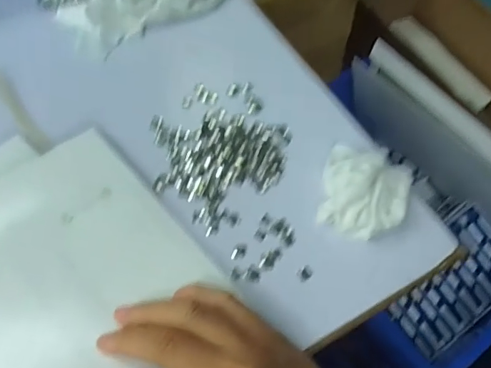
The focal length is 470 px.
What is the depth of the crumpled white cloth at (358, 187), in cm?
34.3
